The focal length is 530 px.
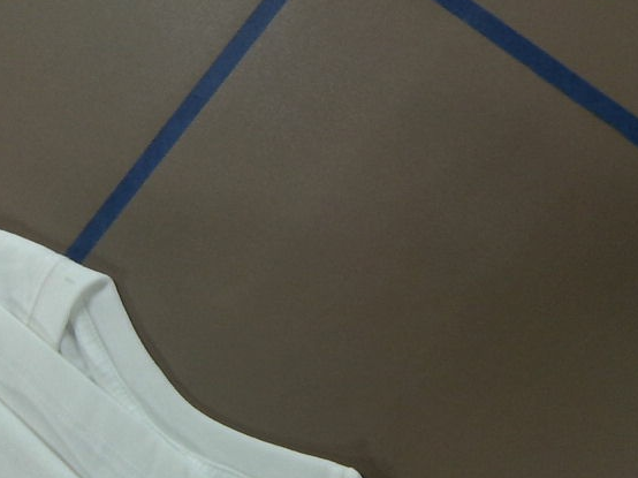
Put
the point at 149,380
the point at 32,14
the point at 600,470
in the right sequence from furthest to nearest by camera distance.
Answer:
1. the point at 32,14
2. the point at 149,380
3. the point at 600,470

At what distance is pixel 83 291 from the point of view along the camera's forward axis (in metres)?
0.255

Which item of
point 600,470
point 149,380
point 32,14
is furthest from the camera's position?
point 32,14

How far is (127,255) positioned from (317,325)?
98 millimetres

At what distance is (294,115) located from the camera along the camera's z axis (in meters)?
0.248

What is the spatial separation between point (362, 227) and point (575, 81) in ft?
0.364

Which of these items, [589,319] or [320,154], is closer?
[589,319]

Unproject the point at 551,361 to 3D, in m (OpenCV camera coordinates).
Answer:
(0.097, 0.051, 0.219)

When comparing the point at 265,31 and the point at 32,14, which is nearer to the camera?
the point at 265,31

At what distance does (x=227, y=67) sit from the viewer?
257mm

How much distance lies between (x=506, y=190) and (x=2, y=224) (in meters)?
0.243

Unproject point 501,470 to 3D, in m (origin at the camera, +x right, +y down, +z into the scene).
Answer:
(0.076, 0.097, 0.220)

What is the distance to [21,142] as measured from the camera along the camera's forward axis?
27.4cm

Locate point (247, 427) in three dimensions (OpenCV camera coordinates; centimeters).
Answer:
(-3.3, 8.6, 24.3)

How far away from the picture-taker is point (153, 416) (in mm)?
248

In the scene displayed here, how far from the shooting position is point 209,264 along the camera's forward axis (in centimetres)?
25.1

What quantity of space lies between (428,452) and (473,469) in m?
0.020

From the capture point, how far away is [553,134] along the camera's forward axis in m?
0.225

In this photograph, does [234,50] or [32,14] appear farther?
[32,14]

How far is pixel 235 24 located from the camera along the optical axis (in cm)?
25.7

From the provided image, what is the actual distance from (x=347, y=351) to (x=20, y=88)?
21.2cm

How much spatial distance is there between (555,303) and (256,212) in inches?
5.41

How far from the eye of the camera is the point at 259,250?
0.810ft
